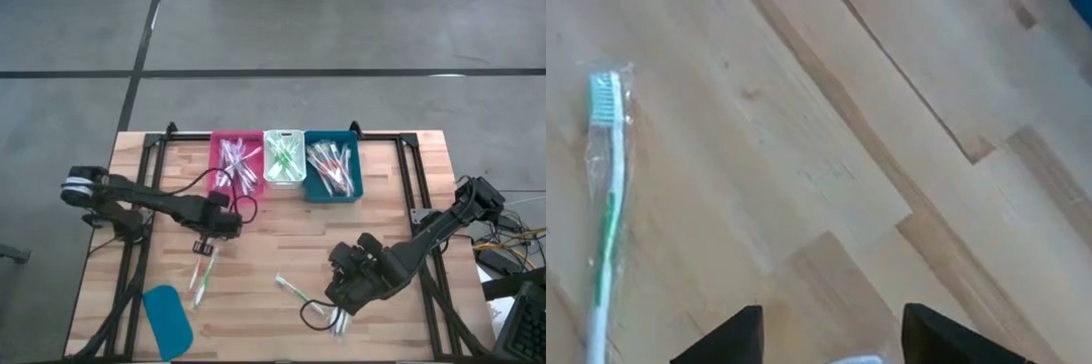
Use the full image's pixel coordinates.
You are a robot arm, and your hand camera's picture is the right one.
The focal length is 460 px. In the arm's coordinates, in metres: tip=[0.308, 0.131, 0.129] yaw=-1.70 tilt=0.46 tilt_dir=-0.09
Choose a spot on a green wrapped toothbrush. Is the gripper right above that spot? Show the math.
Green wrapped toothbrush: at (604, 239)
Going straight down, the gripper lands at: (824, 312)
Gap right in the picture ~ -0.118 m
Gap up in the picture ~ 0.038 m
Picture right, in the arm's axes = (cos(yaw), sin(yaw)) = (cos(-1.70), sin(-1.70)) = (-0.129, -0.992)
Picture up, in the arm's axes = (-sin(yaw), cos(yaw)) = (0.992, -0.129)
Move = gap right * picture right + gap up * picture up = -0.118 * (-0.129, -0.992) + 0.038 * (0.992, -0.129) = (0.053, 0.112) m
Goal = tip + move = (0.308, 0.131) + (0.053, 0.112) = (0.361, 0.243) m
Distance to move = sqrt(0.053**2 + 0.112**2) = 0.124 m
Lined up (within 0.02 m)? 0.124 >= 0.02, so no
